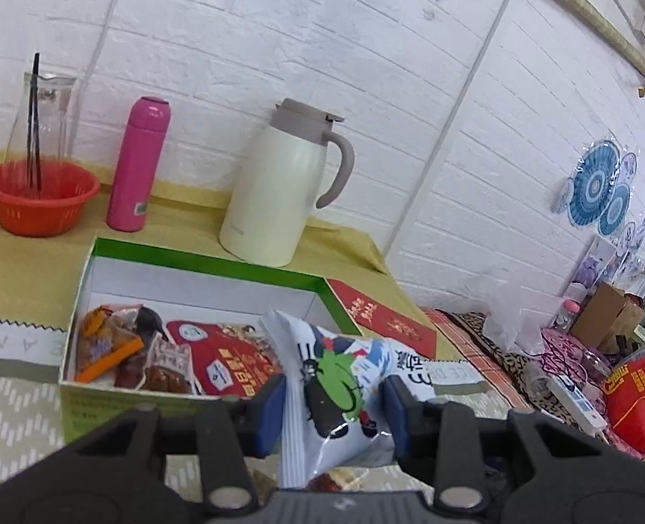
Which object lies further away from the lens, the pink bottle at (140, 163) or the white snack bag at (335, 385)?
the pink bottle
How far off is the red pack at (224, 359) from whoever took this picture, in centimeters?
33.6 cm
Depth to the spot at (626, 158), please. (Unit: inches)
41.9 in
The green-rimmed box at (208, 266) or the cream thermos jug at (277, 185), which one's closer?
the green-rimmed box
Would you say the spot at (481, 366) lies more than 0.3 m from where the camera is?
yes
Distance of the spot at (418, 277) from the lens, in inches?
37.4 in
